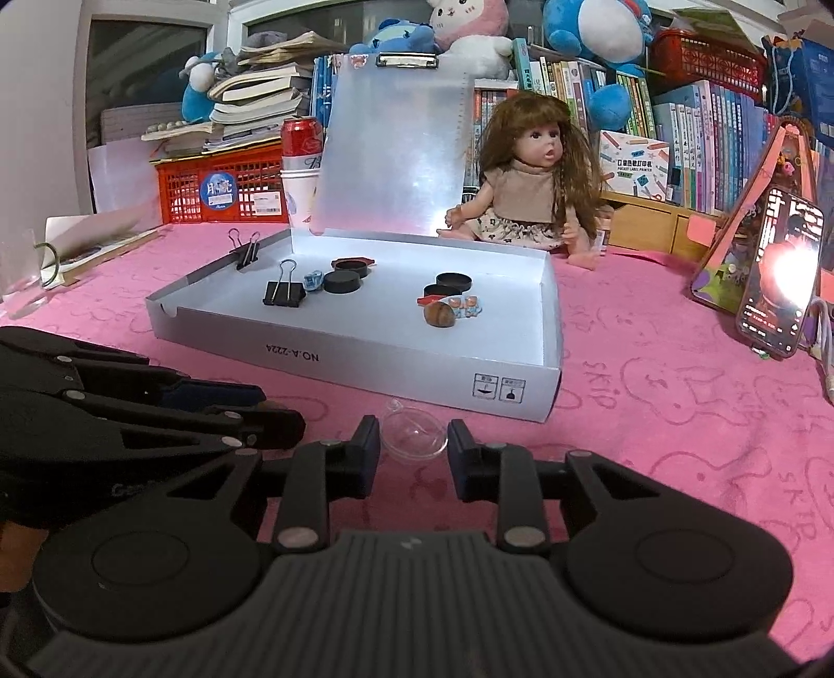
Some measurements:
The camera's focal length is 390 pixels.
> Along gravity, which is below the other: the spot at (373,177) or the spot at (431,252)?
the spot at (431,252)
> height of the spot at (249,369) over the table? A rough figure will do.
0 millimetres
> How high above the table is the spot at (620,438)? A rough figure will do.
0 millimetres
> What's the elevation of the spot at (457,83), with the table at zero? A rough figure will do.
235 millimetres
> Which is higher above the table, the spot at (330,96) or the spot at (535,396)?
the spot at (330,96)
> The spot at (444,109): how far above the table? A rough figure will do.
189 millimetres
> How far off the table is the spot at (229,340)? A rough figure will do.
17 millimetres
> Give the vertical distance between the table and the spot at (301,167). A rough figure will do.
97 millimetres
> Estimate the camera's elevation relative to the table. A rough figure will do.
138 millimetres
